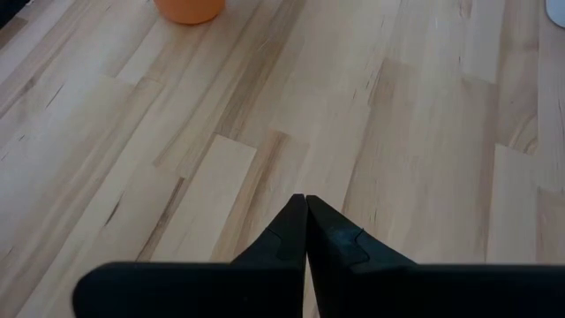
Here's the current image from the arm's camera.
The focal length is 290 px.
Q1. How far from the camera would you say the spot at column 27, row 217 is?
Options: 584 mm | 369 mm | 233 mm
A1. 233 mm

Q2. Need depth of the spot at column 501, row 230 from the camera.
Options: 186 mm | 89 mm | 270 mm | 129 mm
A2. 270 mm

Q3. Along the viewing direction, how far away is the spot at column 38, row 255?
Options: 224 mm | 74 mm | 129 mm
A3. 224 mm

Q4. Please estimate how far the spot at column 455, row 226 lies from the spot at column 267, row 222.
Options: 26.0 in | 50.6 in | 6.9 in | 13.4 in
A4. 6.9 in

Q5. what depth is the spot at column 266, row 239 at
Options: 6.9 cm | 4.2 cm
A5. 6.9 cm

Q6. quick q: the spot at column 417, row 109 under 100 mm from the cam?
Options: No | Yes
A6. No

